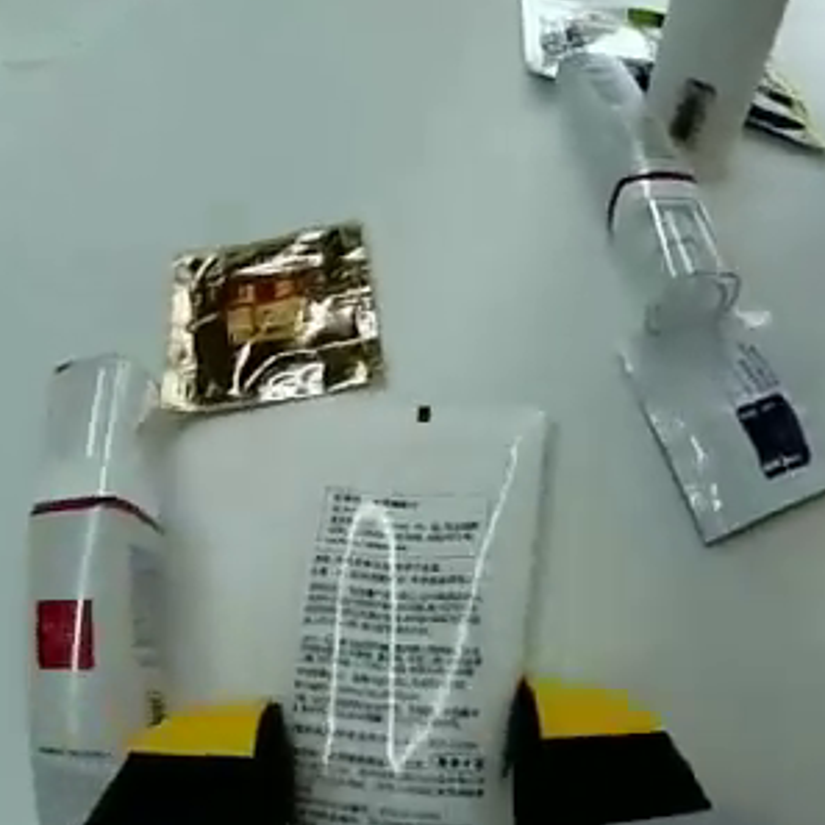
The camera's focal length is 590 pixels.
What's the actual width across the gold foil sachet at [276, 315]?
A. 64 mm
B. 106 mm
A
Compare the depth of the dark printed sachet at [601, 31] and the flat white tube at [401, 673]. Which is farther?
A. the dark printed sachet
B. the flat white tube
A
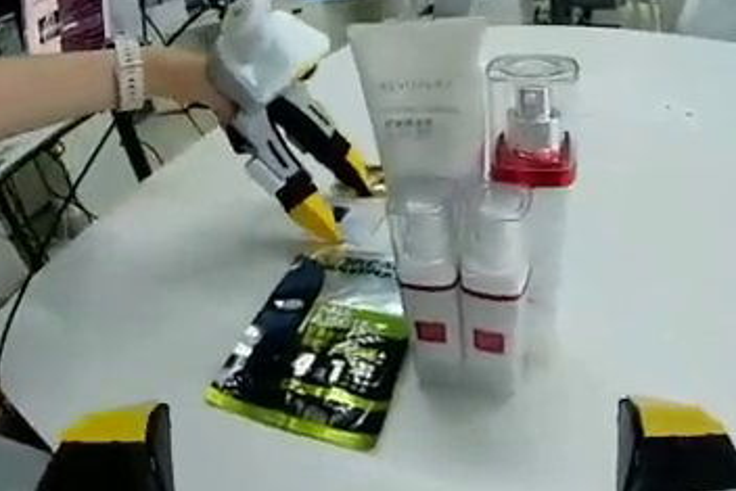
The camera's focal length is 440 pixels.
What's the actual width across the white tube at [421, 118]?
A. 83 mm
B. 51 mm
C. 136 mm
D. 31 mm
B
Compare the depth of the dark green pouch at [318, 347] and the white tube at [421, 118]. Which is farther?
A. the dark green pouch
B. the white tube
A
